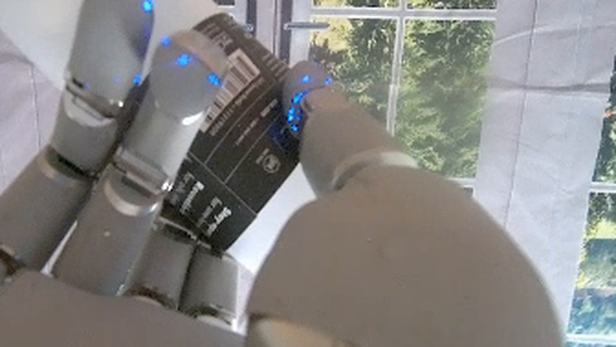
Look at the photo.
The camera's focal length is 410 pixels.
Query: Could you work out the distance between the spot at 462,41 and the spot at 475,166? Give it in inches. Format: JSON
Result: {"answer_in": 5.9}
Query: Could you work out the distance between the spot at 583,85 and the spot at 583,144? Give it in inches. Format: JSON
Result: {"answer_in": 2.7}
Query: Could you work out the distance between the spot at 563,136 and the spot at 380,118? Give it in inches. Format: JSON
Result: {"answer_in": 9.1}
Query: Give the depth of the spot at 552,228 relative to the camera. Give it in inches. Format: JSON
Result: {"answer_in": 24.9}
